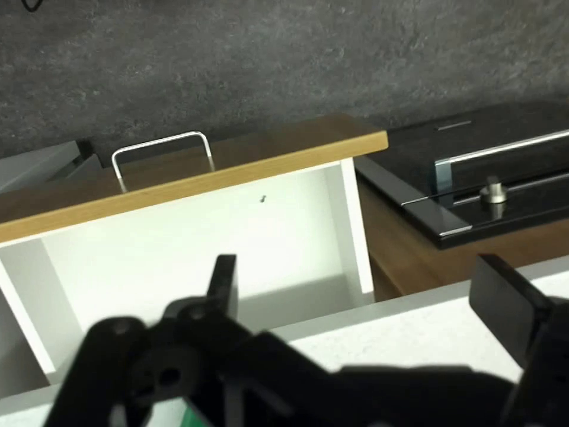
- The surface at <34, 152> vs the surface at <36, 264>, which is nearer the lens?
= surface at <36, 264>
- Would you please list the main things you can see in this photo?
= I can see an open drawer with a metal handle, a black oven-like appliance with a handle and a knob, a white countertop, a grey floor and the dark gripper.
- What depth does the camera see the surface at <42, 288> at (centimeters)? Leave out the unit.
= 50.3
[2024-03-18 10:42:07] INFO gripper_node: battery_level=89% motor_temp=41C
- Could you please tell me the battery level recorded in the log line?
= The recorded battery level is 89%.
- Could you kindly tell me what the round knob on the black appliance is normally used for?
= A knob like that is normally turned to adjust an appliance's settings.
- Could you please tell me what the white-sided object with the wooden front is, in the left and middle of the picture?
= It is an open drawer.
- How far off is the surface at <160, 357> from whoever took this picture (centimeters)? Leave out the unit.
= 11.0
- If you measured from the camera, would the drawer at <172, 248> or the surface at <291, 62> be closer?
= drawer at <172, 248>
